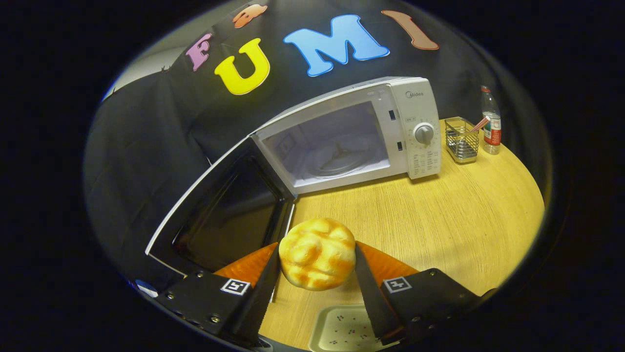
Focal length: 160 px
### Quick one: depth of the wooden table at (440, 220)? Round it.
about 22 centimetres

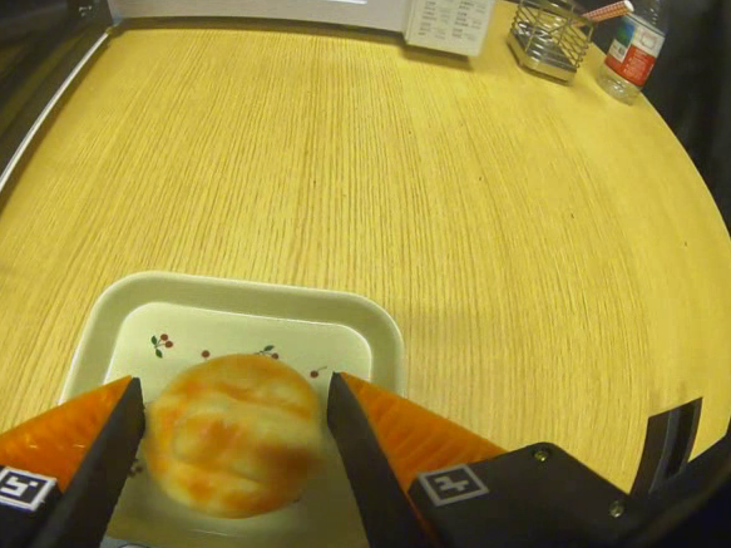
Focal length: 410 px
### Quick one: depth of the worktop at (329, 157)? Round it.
about 26 centimetres

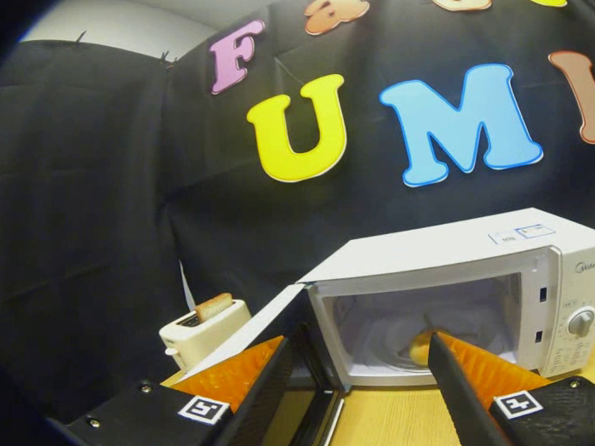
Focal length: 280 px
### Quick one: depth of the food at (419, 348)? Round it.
about 36 centimetres

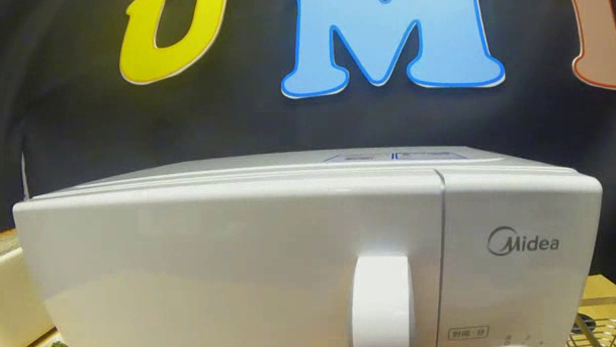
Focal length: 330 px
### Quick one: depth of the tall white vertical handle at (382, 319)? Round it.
about 9 centimetres

